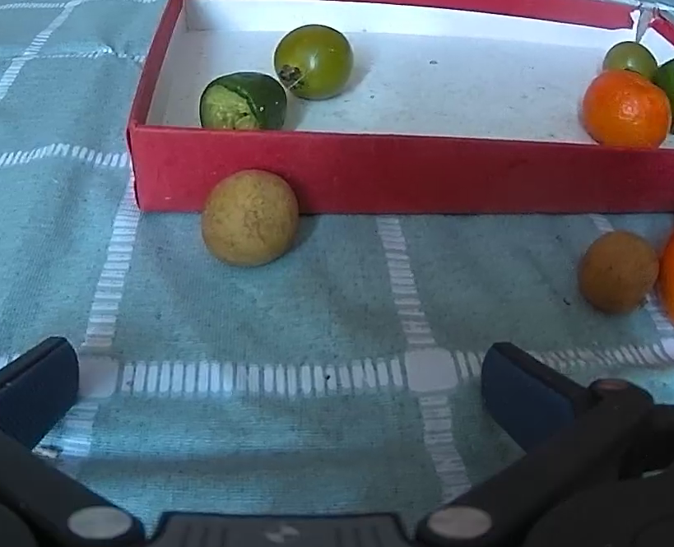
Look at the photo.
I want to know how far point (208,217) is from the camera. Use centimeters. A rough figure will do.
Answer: 18 centimeters
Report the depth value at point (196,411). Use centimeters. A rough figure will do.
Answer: 15 centimeters
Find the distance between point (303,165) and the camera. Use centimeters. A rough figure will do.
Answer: 19 centimeters
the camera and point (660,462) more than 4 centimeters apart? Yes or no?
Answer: yes
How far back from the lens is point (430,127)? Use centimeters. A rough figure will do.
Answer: 26 centimeters
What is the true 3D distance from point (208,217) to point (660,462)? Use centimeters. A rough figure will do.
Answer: 14 centimeters
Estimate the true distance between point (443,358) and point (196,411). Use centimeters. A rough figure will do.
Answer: 7 centimeters
